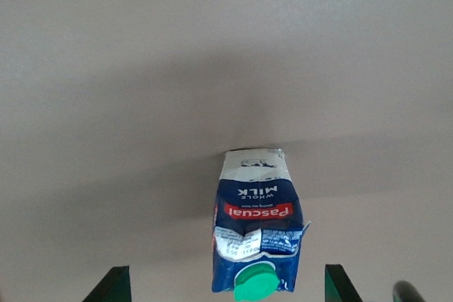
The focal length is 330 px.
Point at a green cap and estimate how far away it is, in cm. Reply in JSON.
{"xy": [258, 281], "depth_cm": 24.0}
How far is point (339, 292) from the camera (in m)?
0.124
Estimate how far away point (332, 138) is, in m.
0.417
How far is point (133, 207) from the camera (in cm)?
45.7
